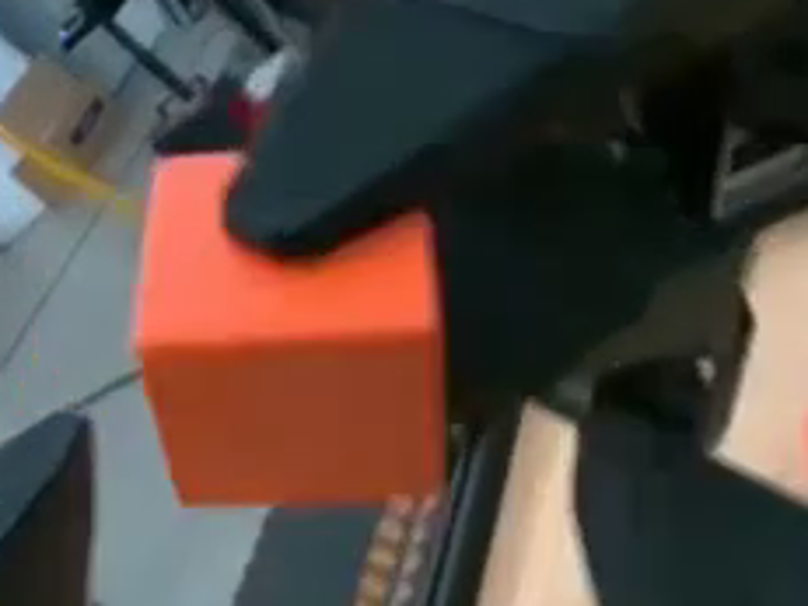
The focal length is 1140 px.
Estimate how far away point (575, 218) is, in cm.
16.5
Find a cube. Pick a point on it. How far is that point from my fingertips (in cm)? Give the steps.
Where the fingertips would meet: at (341, 481), depth ≈ 11.0 cm
Cube: at (295, 355), depth ≈ 11.4 cm
Forward = object depth - fingertip depth = 11.4 - 11.0 = 0.4 cm
Right of the fingertips ≈ -0.4 cm
Down from the fingertips ≈ -1.2 cm
Straight-line distance = sqrt(forward^2 + right^2 + down^2) = sqrt(0.4^2 + (-0.4)^2 + (-1.2)^2) = 1.3 cm
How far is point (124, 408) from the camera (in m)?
4.279
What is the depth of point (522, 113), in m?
0.124
